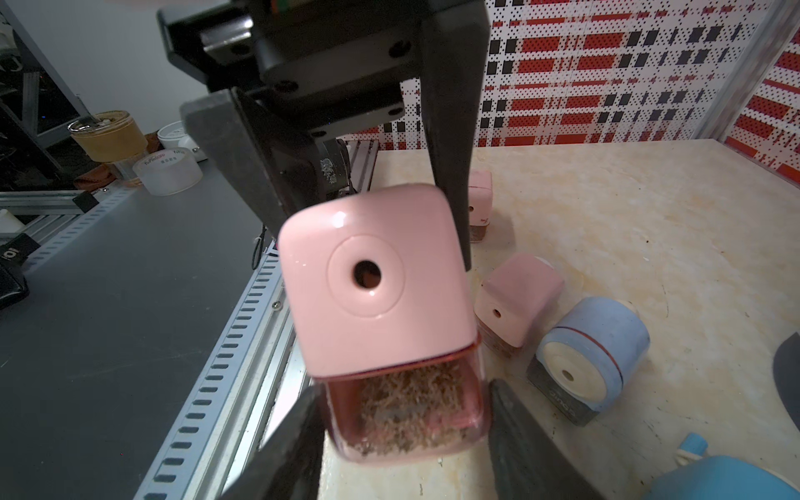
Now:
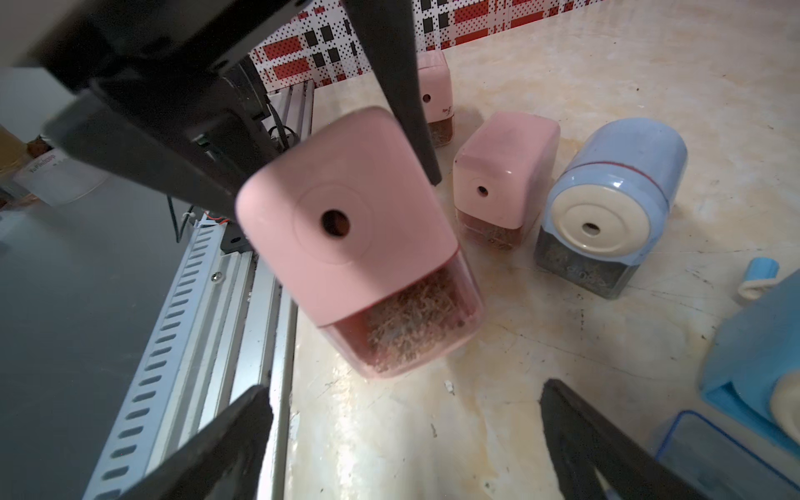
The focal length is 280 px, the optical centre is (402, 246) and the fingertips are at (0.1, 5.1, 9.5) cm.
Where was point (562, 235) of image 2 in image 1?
[548, 369]
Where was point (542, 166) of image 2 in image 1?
[543, 311]
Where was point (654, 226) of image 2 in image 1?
[610, 392]
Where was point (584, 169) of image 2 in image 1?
[569, 332]
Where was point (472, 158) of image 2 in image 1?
[493, 287]
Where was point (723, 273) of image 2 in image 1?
[672, 433]
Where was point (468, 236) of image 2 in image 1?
[480, 336]
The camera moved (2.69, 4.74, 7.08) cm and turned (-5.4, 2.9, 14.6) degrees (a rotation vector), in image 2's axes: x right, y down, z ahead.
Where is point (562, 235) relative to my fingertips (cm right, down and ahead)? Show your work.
Same point in image 1: (548, 369)
Lens distortion: small, but non-square pixels can throw off triangulation
Depth ≈ 17.1 cm
Right of the camera = (x - centre x) × depth / focal length = (562 - 402) × 17.1 / 280 = 9.8 cm
Down from the camera = (y - centre y) × depth / focal length = (235 - 246) × 17.1 / 280 = -0.7 cm
From the fingertips = (right, down, depth) - fingertips = (9.8, -0.7, 17.1) - (0.1, 5.1, 9.5) = (9.7, -5.8, 7.6) cm
If I closed now, would that point be between the fingertips? no
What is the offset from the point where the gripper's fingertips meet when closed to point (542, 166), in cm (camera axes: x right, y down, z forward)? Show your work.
Same point in image 1: (543, 311)
Lens distortion: small, but non-square pixels can throw off triangulation
Depth ≈ 18.7 cm
Right of the camera ≈ 9.3 cm
Down from the camera ≈ -5.0 cm
From the fingertips = (right, down, depth) - fingertips = (9.3, -5.0, 18.7) - (0.1, 5.1, 9.5) = (9.2, -10.1, 9.2) cm
If I closed now, would that point be between the fingertips? no
